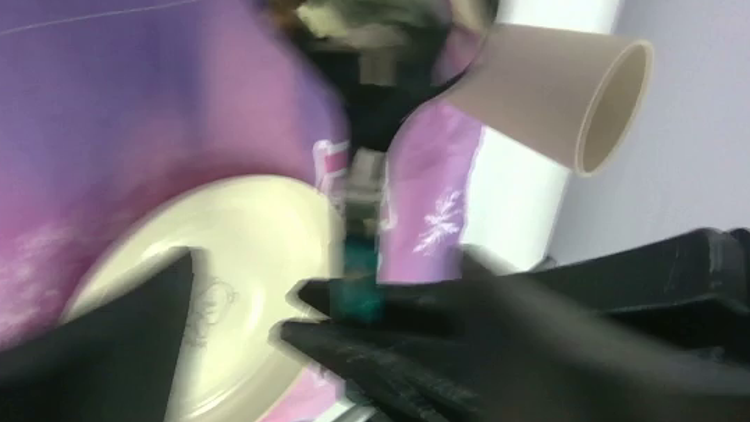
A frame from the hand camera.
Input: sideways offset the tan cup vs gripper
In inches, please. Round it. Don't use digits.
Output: right by five inches
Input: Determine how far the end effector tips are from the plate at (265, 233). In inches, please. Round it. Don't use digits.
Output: seven inches
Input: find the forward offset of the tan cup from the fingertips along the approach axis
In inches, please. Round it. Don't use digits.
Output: six inches
